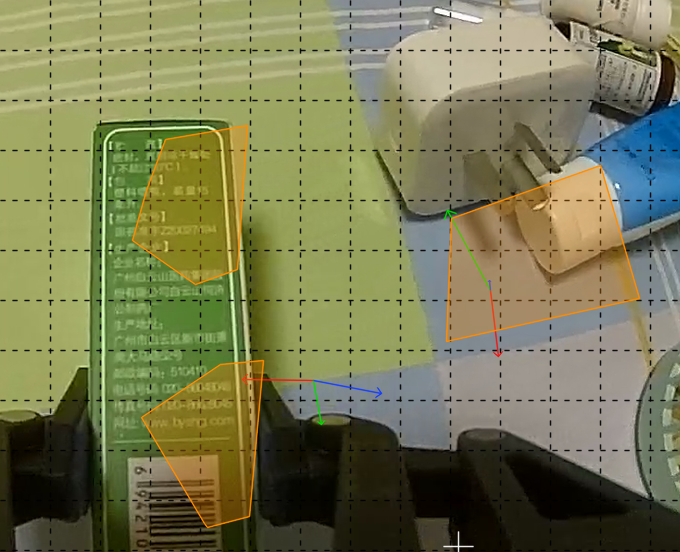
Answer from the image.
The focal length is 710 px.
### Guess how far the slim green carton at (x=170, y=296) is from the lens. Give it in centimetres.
12.8 cm

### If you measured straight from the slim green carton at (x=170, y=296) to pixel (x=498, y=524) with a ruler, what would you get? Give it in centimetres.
7.5 cm

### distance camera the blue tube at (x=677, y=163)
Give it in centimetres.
19.8 cm

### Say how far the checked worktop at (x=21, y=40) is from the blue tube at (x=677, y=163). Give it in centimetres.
21.8 cm

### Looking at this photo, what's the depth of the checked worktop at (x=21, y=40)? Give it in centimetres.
21.4 cm

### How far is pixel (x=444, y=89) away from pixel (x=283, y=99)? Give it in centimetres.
6.7 cm

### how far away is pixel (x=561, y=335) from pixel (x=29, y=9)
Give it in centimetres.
20.7 cm

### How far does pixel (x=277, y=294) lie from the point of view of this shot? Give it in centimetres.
19.8 cm

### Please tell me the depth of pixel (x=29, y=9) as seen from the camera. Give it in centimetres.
21.9 cm

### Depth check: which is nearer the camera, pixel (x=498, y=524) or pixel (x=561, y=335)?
pixel (x=498, y=524)

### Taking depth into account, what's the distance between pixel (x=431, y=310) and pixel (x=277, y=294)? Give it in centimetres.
4.4 cm

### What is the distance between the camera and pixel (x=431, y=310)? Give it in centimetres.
20.3 cm

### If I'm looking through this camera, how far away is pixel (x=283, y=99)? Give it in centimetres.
22.1 cm

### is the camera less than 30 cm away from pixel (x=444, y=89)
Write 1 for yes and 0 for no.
1

